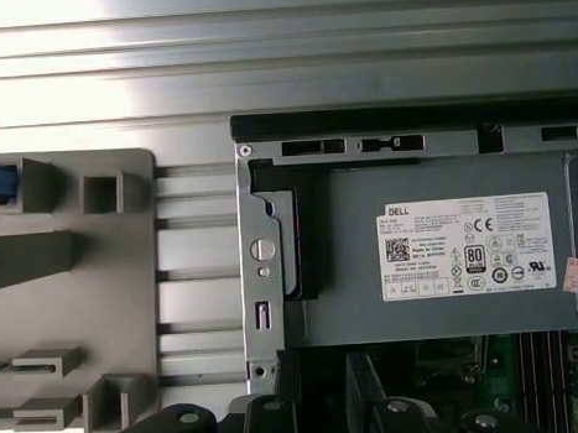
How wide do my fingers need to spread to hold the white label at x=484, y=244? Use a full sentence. The span of the white label at x=484, y=244 from edge to edge is 4.1cm.
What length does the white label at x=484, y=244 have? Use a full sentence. The physical length of the white label at x=484, y=244 comes to roughly 7.7cm.
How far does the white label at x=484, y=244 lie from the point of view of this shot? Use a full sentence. The camera sees the white label at x=484, y=244 at a depth of 21.6cm.
